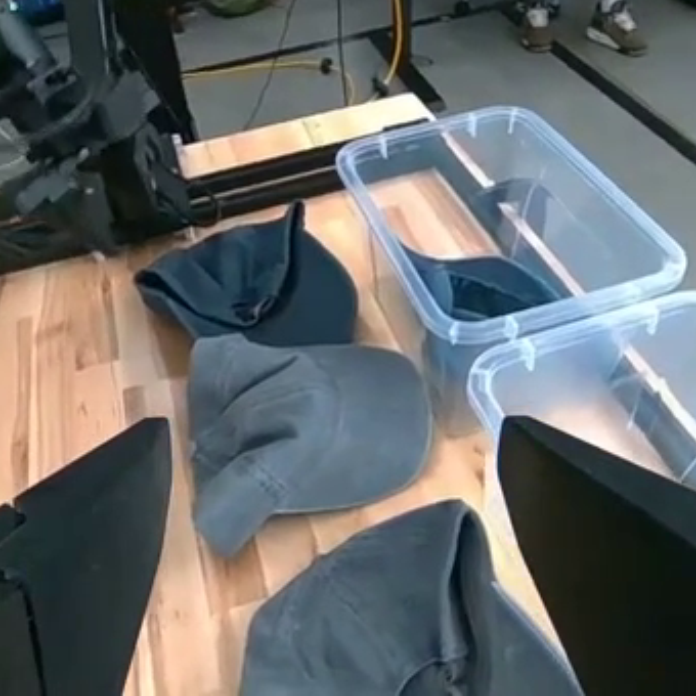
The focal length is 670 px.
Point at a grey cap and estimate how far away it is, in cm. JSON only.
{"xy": [310, 416], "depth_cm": 49.8}
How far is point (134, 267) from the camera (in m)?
0.754
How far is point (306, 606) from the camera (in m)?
0.451
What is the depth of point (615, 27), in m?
2.793
